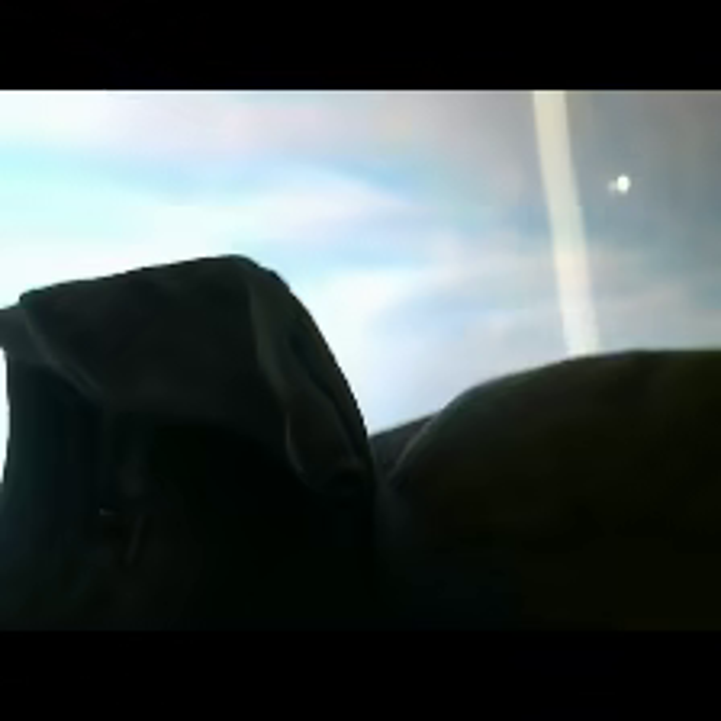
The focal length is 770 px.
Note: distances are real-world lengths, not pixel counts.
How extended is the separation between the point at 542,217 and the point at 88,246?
0.23 m

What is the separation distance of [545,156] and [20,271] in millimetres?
269

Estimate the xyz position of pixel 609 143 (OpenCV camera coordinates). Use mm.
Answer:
(152, -128, 428)

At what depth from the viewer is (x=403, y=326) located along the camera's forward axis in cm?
35.3

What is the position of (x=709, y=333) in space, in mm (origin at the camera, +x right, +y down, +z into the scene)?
(209, -22, 433)

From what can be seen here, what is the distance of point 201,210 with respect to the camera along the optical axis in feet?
1.06

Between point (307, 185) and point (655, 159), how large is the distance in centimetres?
21.9

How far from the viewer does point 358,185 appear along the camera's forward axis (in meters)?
0.36

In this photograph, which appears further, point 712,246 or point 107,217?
point 712,246

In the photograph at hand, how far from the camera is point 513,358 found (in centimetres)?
37.5

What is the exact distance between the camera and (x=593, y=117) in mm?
426

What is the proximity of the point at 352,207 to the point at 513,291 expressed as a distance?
0.09 meters

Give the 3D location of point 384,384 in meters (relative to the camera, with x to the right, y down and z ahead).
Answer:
(0.021, 0.005, 0.343)

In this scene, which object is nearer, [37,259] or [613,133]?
[37,259]

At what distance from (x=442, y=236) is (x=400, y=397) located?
0.08 m

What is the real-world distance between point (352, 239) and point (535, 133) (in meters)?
0.13

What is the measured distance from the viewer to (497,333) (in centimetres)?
37.4

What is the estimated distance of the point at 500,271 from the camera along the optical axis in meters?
0.38

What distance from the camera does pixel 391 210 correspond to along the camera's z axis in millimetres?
362

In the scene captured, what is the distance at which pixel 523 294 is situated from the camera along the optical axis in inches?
15.17

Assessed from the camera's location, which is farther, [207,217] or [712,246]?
[712,246]
